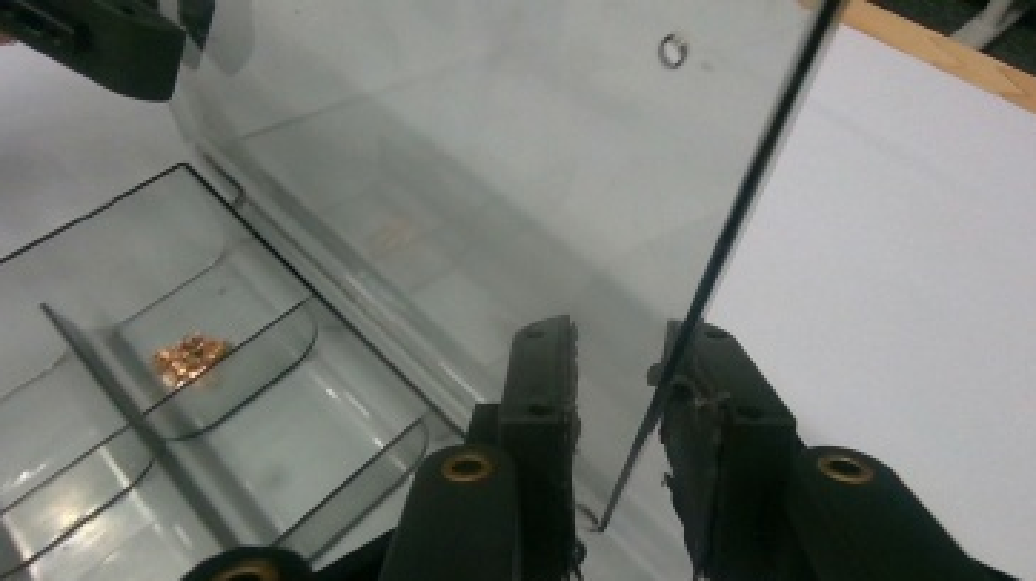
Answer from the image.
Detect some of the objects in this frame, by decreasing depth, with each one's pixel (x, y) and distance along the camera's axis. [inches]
- small metal ring: [842, 467], 3.6 in
- small metal ring: [465, 467], 3.6 in

